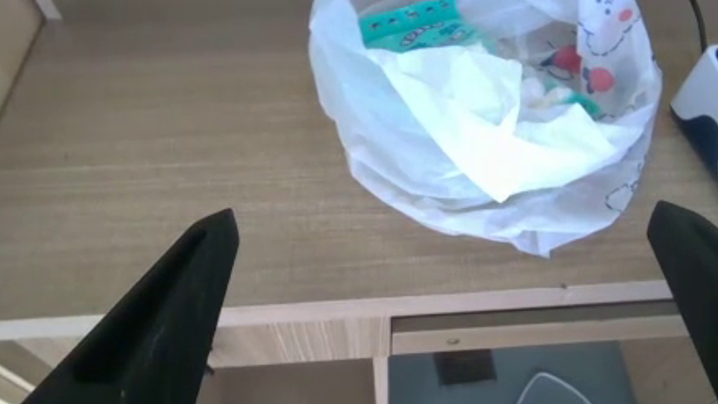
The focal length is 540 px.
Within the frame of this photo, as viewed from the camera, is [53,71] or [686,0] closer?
[53,71]

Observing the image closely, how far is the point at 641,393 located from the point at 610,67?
78.3 centimetres

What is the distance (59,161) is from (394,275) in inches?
11.11

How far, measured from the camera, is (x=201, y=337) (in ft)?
0.35

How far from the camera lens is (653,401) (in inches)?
36.82

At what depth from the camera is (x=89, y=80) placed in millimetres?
497

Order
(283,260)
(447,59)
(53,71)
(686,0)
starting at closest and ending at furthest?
(447,59) < (283,260) < (53,71) < (686,0)

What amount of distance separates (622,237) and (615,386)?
0.78 m

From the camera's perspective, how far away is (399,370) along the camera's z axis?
1.04 metres

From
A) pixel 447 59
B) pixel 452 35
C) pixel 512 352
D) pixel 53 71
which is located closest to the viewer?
pixel 447 59

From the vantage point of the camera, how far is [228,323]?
37.2 cm

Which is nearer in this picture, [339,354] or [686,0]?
[339,354]

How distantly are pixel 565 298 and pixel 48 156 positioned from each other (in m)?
0.41

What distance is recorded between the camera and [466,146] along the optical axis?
33.4cm

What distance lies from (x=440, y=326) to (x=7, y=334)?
0.32 meters

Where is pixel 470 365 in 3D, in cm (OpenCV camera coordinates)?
(22.6, 33.0, 104.3)

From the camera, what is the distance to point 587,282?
1.184 feet

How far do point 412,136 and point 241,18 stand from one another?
0.942ft

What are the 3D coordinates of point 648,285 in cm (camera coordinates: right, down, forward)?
(20.5, 5.9, 36.2)

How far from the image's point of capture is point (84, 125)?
0.46 meters

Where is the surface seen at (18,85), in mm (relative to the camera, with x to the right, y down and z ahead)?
(-295, -100, 495)

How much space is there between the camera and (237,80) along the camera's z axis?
0.49 m

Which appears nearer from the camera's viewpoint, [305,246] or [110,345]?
[110,345]
